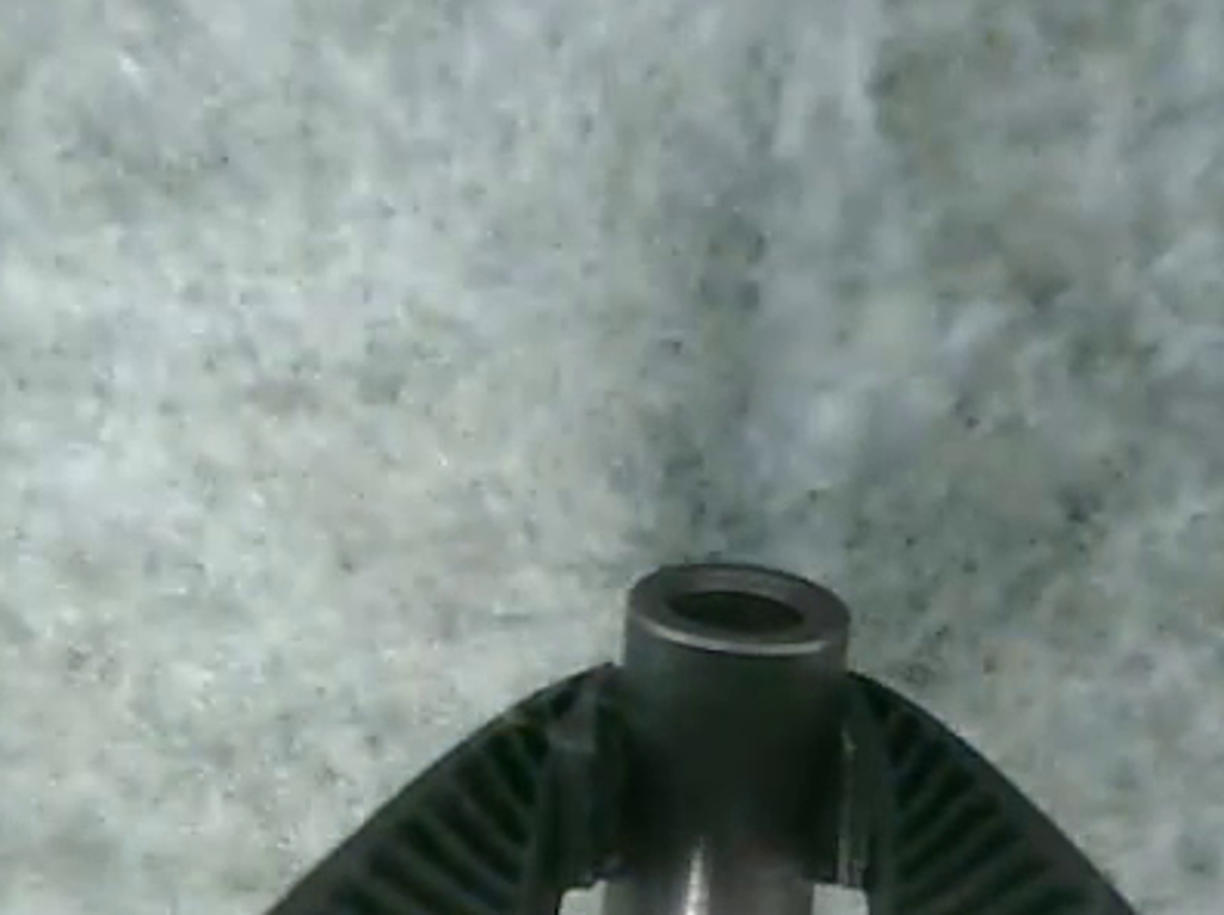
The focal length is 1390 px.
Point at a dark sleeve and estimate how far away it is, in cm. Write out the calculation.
Pixel: (732, 688)
Edges: (623, 785), (847, 806)
Apparent span = √((847 - 623)² + (806 - 785)²) = 225 px
True span ≈ 1.9 cm
Distance = focal length × true span / apparent span = 1390 × 1.9 / 225 = 11.7 cm
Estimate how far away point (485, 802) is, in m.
0.106
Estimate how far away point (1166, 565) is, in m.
0.132
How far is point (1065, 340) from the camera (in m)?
0.128
